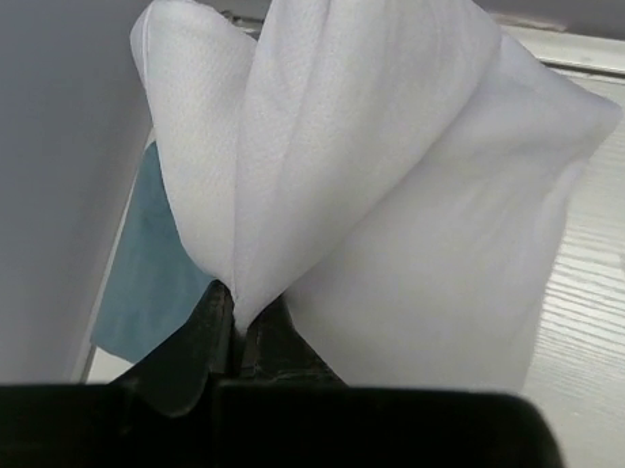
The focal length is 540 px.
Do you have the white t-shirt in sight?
yes

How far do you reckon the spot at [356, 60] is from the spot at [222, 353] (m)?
~0.078 m

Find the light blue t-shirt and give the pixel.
[148, 278]

